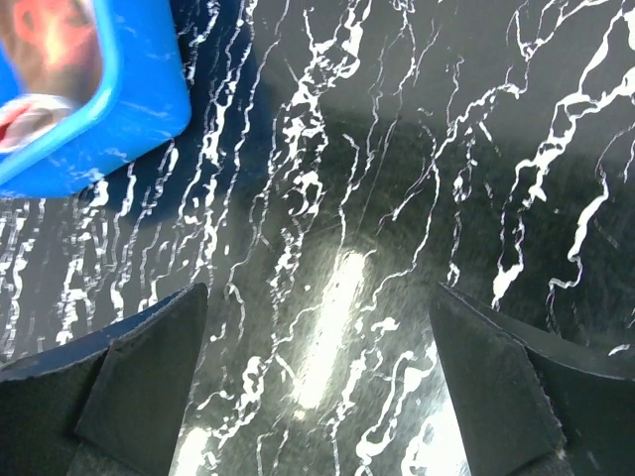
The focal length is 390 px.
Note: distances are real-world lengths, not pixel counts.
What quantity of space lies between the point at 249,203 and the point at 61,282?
1.074ft

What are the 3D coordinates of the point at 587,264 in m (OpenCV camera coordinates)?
(0.189, 0.016, 0.272)

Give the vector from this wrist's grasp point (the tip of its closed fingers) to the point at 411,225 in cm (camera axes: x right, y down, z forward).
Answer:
(7.7, -3.3, 17.9)

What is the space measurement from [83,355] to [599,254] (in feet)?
1.018

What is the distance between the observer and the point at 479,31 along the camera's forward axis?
1.022ft

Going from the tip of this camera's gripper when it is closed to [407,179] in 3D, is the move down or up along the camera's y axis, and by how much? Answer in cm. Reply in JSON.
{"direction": "up", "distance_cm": 7.3}

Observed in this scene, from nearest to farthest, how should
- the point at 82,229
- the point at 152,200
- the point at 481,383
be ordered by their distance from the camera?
1. the point at 481,383
2. the point at 152,200
3. the point at 82,229

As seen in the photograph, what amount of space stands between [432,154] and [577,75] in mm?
115

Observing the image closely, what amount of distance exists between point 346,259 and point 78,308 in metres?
0.388

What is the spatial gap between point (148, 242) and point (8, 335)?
32.4 cm

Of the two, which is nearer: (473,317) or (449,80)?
(473,317)

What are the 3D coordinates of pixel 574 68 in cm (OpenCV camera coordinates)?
(18.6, -12.7, 28.2)

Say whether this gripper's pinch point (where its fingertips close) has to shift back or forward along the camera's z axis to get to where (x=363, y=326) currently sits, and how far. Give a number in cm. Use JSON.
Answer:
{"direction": "forward", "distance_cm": 19.2}

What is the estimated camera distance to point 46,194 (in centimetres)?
48.2

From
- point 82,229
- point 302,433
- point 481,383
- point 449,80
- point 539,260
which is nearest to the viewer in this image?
point 481,383

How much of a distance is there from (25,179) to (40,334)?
0.829 ft

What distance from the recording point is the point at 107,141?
0.391m

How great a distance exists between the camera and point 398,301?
329 millimetres

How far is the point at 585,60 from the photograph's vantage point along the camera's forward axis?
27.9 centimetres

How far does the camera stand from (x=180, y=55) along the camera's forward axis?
45.3 cm

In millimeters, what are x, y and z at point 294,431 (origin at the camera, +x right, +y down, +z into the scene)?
(-26, 179, 366)

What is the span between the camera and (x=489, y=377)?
3.84 inches

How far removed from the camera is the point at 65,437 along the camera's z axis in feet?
0.222

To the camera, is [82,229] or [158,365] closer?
[158,365]

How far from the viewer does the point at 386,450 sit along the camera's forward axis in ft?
1.074

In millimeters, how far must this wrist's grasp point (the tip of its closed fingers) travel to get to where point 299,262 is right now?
224

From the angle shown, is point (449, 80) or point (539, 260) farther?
point (449, 80)
